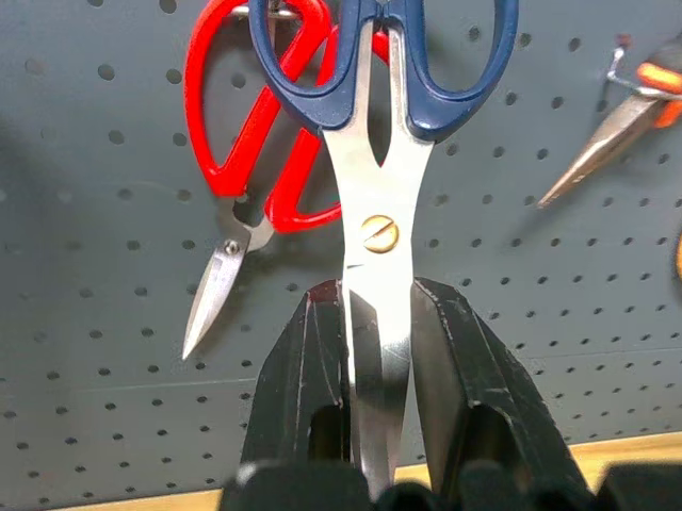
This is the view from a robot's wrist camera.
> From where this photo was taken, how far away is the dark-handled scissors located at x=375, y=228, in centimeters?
I'd say 9.9 cm.
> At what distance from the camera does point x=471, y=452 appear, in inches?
2.7 in, roughly.
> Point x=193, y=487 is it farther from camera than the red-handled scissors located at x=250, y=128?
yep
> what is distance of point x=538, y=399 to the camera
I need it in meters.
Roughly 0.066 m from the viewpoint.
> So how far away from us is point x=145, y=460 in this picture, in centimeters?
I'd estimate 25.0 cm.
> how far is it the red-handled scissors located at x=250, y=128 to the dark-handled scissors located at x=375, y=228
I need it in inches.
Estimated: 3.3 in.
